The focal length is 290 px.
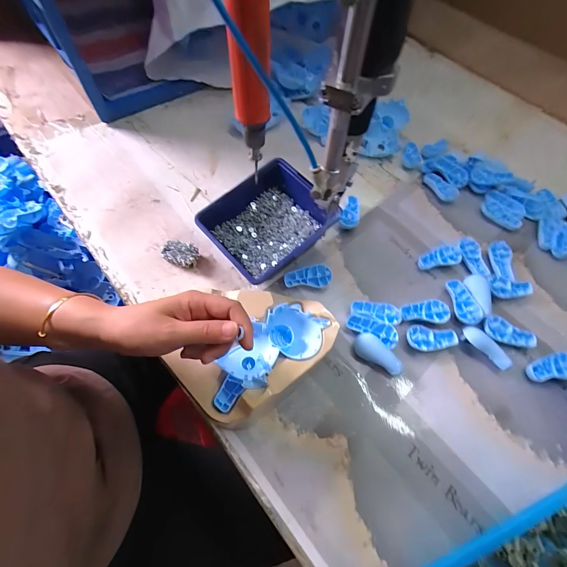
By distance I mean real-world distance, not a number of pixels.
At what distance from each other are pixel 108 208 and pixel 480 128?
76.4 cm

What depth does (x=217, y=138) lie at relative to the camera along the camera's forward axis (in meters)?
0.595

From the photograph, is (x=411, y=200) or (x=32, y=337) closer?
(x=32, y=337)

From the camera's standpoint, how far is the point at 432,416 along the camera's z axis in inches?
14.46

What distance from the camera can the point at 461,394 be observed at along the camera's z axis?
38.0 centimetres

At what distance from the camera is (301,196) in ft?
1.511

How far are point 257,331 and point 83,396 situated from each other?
22.7 cm

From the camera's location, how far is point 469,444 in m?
0.353

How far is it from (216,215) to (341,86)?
0.299 meters

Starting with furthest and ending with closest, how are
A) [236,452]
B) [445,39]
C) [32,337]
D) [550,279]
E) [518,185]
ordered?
[445,39] → [518,185] → [550,279] → [236,452] → [32,337]

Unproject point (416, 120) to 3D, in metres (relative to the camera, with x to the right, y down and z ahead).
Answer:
(0.258, -0.317, 0.568)

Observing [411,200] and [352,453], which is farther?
[411,200]

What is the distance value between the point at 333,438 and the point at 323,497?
2.34 inches

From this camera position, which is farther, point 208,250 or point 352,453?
point 208,250

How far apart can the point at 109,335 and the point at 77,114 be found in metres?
0.547

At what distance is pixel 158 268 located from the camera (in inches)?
17.13

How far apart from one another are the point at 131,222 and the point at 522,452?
0.623 metres

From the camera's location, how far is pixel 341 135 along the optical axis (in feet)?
0.657

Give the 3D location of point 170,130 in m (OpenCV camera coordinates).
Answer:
(-0.231, -0.313, 0.600)

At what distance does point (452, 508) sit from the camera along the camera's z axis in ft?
1.064

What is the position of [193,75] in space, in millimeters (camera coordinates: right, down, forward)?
(-192, -444, 626)

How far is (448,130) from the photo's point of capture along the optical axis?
1.937ft

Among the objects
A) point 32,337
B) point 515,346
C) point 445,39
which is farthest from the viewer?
point 445,39
